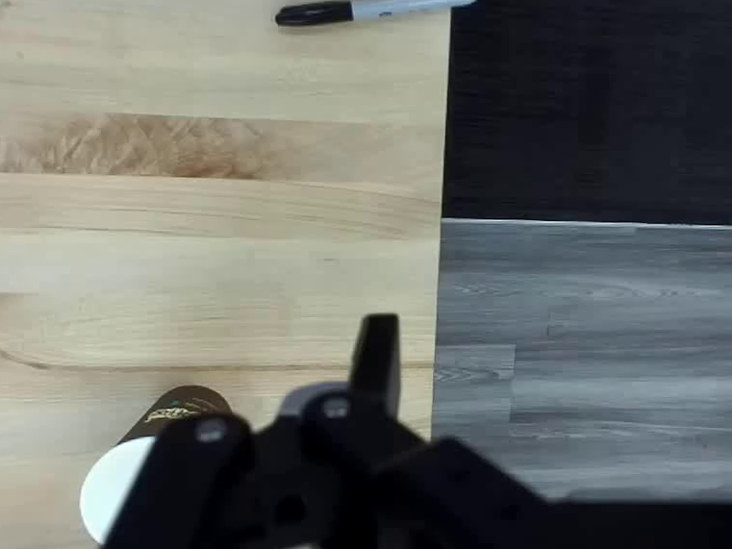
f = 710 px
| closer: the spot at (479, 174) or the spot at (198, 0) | The spot at (198, 0). |
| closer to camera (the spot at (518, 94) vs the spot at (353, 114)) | The spot at (353, 114). |
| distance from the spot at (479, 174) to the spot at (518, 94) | 17.7 centimeters. |
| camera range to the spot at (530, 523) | 8.2 centimeters. |
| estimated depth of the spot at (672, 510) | 9.1 centimeters. |
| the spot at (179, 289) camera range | 54.3 centimeters. |
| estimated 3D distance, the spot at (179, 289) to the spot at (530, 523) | 48.7 centimeters. |
